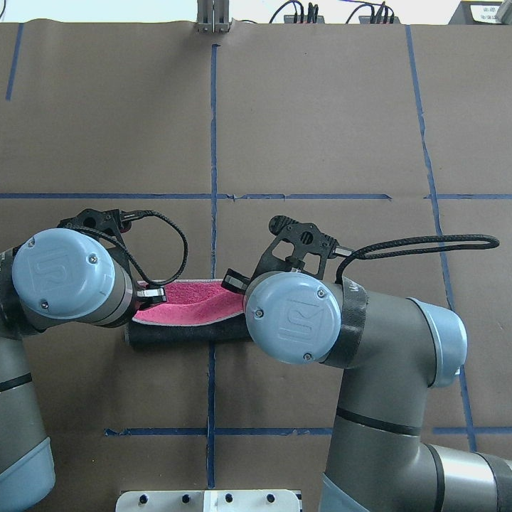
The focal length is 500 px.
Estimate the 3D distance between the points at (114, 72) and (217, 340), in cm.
57.6
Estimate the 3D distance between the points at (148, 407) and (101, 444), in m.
0.087
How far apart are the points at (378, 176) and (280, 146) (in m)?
0.189
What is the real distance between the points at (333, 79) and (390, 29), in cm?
18.6
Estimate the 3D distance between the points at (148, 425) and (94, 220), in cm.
34.9
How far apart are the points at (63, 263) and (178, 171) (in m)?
0.533
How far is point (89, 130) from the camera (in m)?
0.941
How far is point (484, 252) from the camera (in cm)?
85.8
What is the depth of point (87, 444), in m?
0.747
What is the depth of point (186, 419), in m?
0.762
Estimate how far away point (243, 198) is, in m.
0.895
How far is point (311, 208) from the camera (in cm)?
89.0
